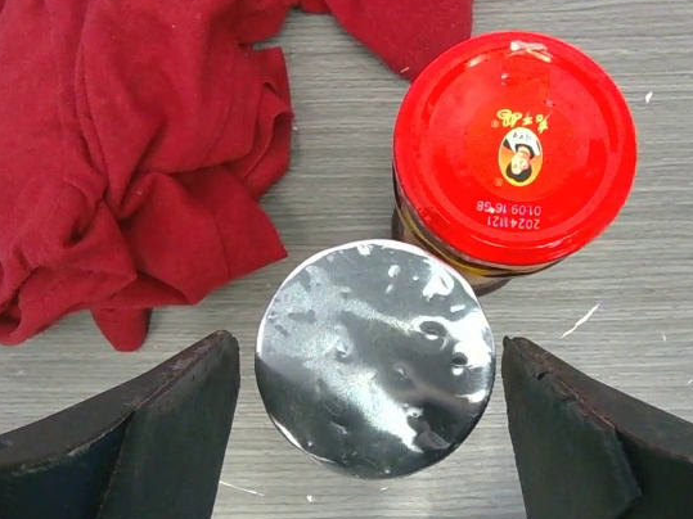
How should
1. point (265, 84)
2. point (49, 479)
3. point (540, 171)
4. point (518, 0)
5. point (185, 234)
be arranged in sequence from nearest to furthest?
point (49, 479) < point (540, 171) < point (185, 234) < point (265, 84) < point (518, 0)

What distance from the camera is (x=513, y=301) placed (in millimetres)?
273

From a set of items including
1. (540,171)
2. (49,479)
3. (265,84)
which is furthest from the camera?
(265,84)

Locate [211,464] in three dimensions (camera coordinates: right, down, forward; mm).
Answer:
(-30, 47, 126)

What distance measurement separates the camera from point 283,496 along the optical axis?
269 mm

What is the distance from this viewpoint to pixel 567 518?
9.5cm

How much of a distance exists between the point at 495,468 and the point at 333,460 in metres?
0.17

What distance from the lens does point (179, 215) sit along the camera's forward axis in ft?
0.81

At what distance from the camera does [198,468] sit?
0.12 m

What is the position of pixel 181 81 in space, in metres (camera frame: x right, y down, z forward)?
(-0.069, -0.075, 0.241)

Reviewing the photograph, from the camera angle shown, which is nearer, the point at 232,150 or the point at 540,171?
the point at 540,171

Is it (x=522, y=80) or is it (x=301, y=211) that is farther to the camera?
(x=301, y=211)

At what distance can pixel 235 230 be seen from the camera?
25.4cm

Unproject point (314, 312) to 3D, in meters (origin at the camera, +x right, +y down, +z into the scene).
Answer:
(-0.007, 0.012, 0.129)

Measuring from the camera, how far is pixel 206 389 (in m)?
0.12

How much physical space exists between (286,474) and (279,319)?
0.551 ft

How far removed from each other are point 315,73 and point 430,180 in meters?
0.17

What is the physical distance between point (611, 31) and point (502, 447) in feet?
0.73

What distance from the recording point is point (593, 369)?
0.27 metres

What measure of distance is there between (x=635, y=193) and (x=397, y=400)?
0.702 feet

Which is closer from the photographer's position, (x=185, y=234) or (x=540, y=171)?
(x=540, y=171)

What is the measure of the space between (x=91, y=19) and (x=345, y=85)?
120 millimetres

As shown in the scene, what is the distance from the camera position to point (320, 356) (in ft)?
0.42
